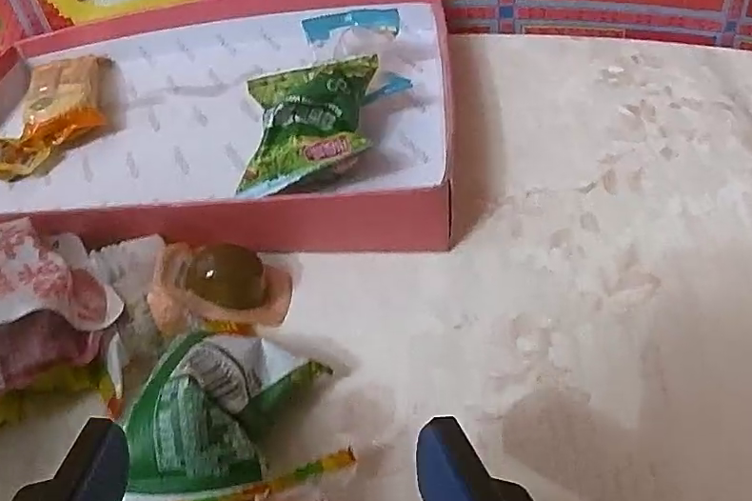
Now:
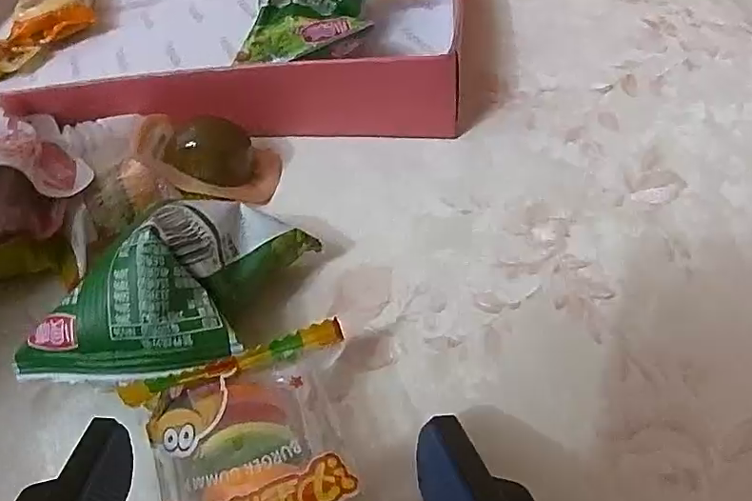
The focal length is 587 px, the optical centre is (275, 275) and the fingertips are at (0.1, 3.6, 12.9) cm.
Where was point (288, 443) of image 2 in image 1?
out of view
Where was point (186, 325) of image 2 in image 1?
[223, 457]
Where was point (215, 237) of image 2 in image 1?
[242, 375]
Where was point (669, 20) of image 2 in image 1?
[650, 103]
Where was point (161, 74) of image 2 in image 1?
[177, 202]
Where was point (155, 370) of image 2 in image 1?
[198, 493]
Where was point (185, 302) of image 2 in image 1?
[221, 436]
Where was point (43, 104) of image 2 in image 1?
[67, 224]
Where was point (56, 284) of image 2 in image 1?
[94, 400]
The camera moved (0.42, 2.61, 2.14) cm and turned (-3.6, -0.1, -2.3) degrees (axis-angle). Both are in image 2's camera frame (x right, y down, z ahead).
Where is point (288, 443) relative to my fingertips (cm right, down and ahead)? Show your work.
In image 1: out of view, so can't triangulate
Depth by eye: about 11.0 cm
Right of the camera = (x - centre x) * depth / focal length = (288 - 275) * 11.0 / 587 = 0.2 cm
Down from the camera = (y - centre y) * depth / focal length = (443 - 275) * 11.0 / 587 = 3.1 cm
From the fingertips = (right, down, depth) - fingertips = (0.2, 3.1, 11.0) - (0.1, 3.6, 12.9) = (0.1, -0.5, -1.9) cm
Between the fingers? yes
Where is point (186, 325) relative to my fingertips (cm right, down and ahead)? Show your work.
In image 1: (223, 457)
Lens distortion: small
Without the rotation = (223, 457) rotated by (3.6, 0.1, 2.3) degrees = (219, 415)
Disparity in y = 415 - 325 = 90 px
Pixels from centre = 415 - 275 = 140 px
Depth = (focal length * move down - pixels from centre * move ahead) / disparity = (587 * 2.61 - 140 * 2.14) / 90 = (1532.07 - 299.6) / 90 = 1232.47 / 90 = 13.7 cm
Right of the camera = (x - centre x) * depth / focal length = (186 - 275) * 13.7 / 587 = -2.1 cm
Down from the camera = (y - centre y) * depth / focal length = (325 - 275) * 13.7 / 587 = 1.2 cm
From the fingertips = (right, down, depth) - fingertips = (-2.1, 1.2, 13.7) - (0.1, 3.6, 12.9) = (-2.2, -2.4, 0.8) cm
Between the fingers? no
